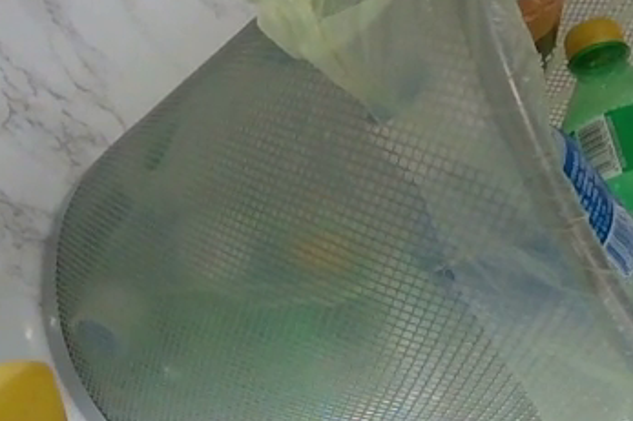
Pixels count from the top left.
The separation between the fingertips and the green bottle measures 26.4 centimetres.
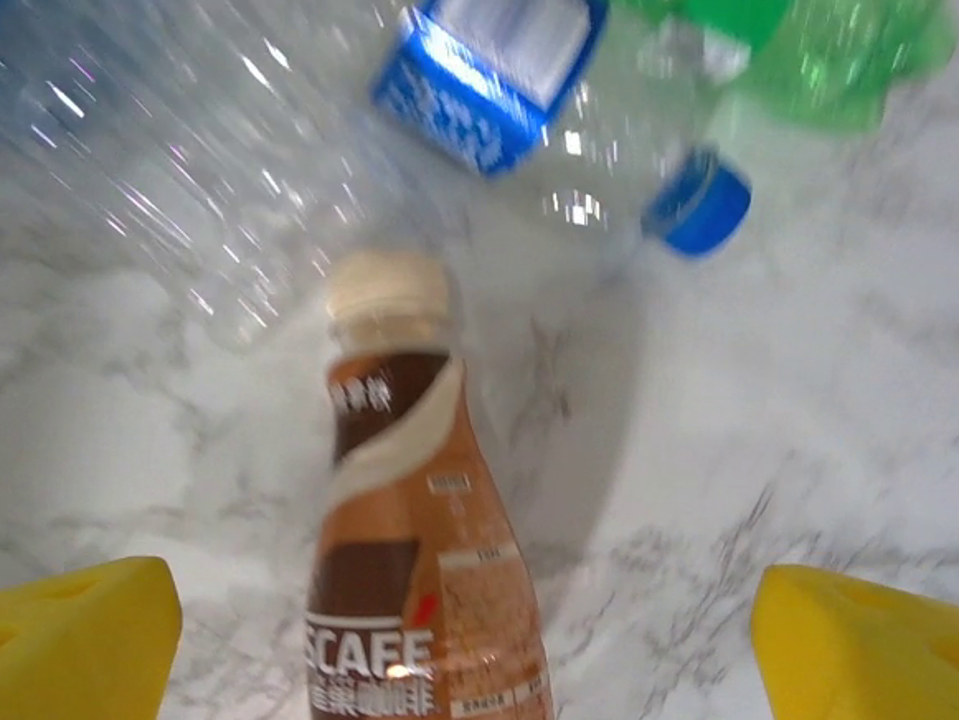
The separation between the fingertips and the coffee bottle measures 5.0 centimetres.
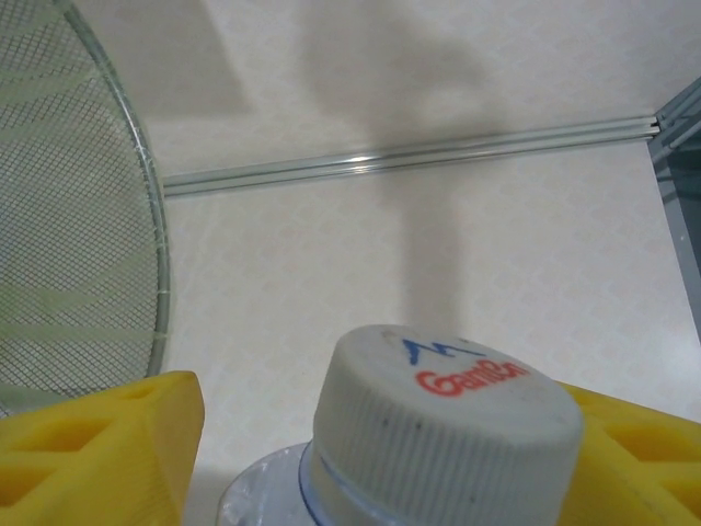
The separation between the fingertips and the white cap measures 3.5 centimetres.
